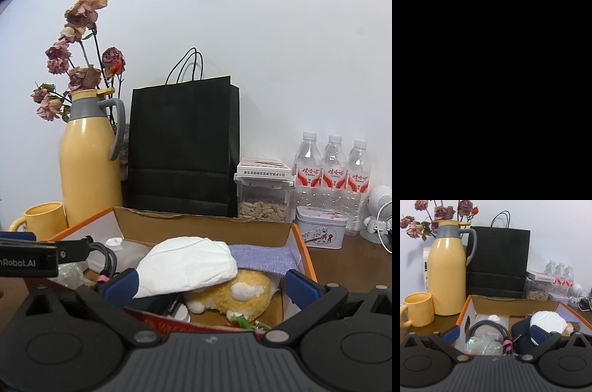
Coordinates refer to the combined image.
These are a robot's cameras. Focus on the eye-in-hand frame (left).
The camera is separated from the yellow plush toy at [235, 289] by 0.198 meters.
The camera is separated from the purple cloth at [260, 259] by 0.233 meters.
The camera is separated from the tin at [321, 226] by 0.373 meters.
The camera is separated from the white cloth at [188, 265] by 0.215 meters.
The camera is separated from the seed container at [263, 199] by 0.413 meters.
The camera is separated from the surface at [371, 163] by 0.419 meters.
